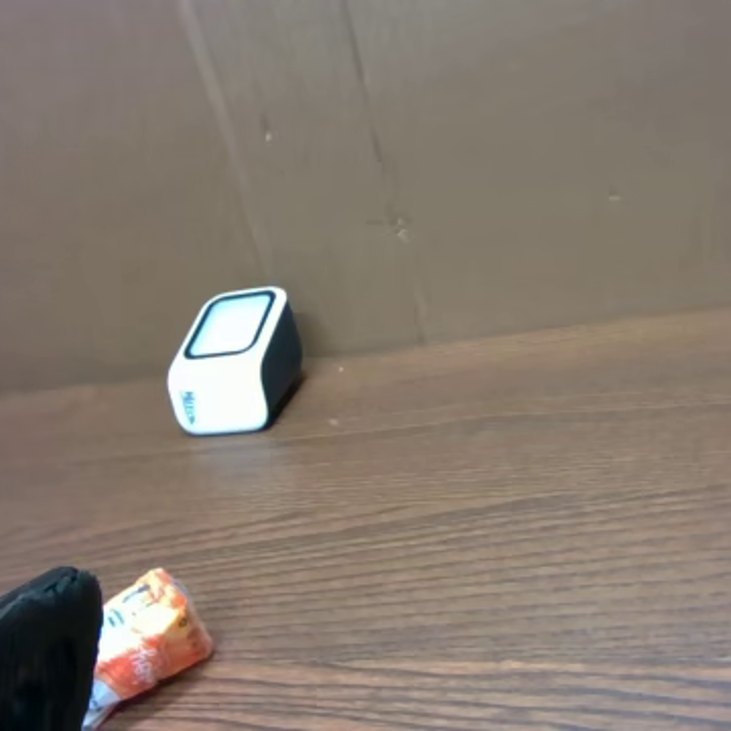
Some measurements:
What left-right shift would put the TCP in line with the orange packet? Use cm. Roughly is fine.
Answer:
Left by 14 cm
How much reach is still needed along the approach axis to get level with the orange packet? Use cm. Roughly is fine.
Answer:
16 cm
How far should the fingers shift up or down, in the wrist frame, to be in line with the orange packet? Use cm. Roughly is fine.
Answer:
Down by 18 cm
